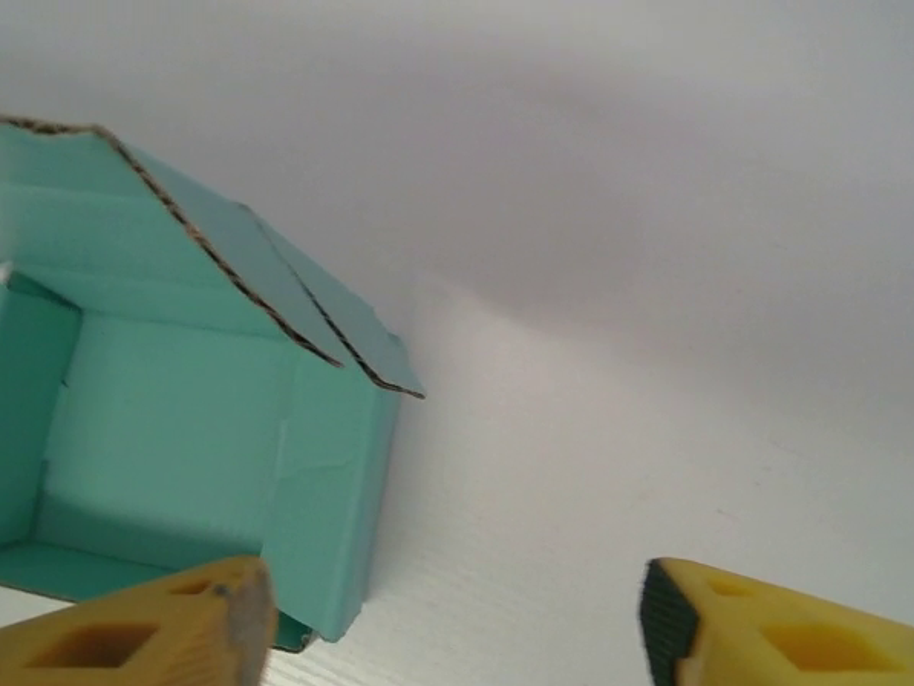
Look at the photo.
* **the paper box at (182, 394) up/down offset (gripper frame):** Down: 4.6 centimetres.
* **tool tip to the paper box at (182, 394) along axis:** 14.8 centimetres.
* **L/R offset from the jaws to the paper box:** Left: 11.4 centimetres.
